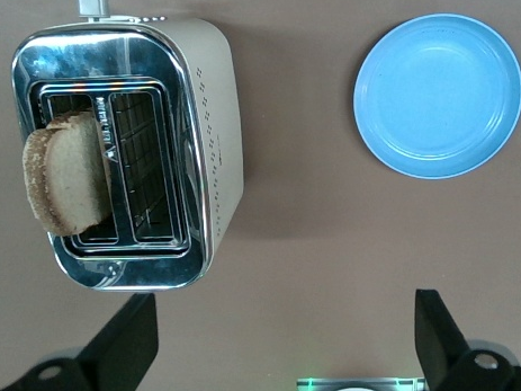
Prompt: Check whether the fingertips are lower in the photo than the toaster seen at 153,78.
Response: Yes.

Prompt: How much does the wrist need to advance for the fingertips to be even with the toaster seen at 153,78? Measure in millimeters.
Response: Approximately 195 mm.

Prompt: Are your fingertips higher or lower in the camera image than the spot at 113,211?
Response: The fingertips are lower in the camera image.

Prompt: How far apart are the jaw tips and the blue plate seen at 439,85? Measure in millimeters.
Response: 413 mm away.

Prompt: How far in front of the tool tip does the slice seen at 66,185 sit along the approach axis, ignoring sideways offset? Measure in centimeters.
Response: 19.0 cm more.

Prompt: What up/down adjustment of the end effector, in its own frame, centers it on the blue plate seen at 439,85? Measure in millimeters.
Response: It's 89 mm up.

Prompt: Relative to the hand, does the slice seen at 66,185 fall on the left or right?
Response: That's left.

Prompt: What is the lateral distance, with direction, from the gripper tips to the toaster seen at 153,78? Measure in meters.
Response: Probably 0.122 m left.

